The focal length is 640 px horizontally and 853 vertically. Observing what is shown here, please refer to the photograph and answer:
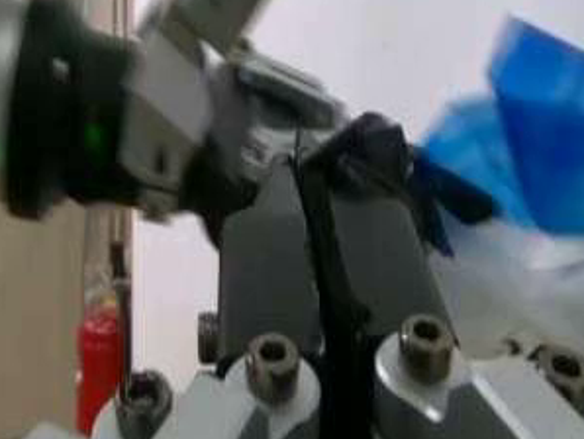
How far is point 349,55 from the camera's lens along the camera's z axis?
0.606 meters

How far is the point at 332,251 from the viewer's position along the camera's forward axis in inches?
4.58

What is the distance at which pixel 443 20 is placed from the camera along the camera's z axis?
1.729 feet

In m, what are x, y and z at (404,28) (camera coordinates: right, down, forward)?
(0.097, -0.124, 0.557)

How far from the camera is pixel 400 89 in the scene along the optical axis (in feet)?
1.838

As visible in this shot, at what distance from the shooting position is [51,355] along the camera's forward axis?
87.49 inches

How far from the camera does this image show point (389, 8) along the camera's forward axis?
571mm

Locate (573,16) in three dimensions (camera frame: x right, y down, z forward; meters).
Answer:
(0.191, -0.104, 0.447)

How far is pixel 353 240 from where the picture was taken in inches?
4.72

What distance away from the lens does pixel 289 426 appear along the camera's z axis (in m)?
0.086

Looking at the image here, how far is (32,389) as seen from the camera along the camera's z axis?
7.177ft

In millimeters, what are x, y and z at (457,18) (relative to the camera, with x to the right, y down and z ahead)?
(131, -120, 515)
